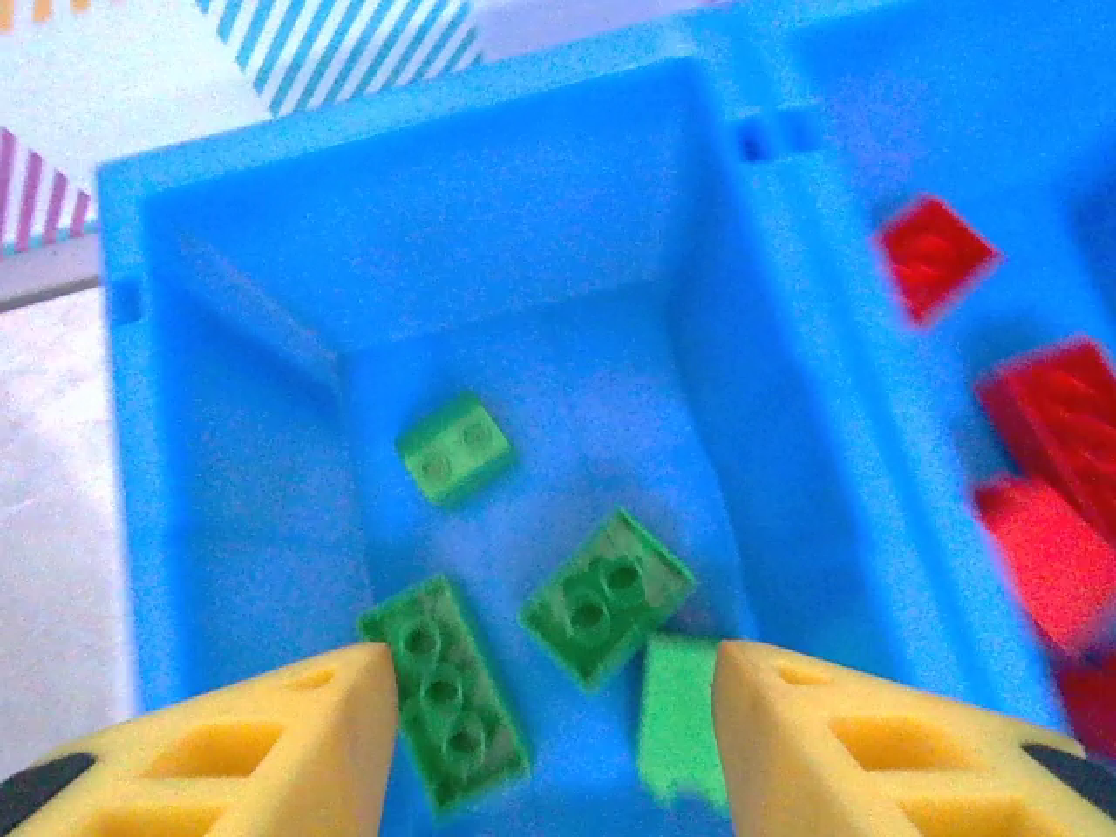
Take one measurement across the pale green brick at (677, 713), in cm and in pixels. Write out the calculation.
Physical size ≈ 4.3 cm
Edge pixels: (672, 636), (683, 796)
Apparent size = sqrt((683 - 672)^2 + (796 - 636)^2) = 160 px
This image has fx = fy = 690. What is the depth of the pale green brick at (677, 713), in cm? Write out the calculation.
Depth = focal length * physical size / apparent size = 690 * 4.3 / 160 = 18.5 cm
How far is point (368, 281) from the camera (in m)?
0.208
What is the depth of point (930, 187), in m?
0.233
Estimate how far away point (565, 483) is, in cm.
24.2
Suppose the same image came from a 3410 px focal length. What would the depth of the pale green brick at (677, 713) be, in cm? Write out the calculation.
Depth = focal length * physical size / apparent size = 3410 * 4.3 / 160 = 91.6 cm
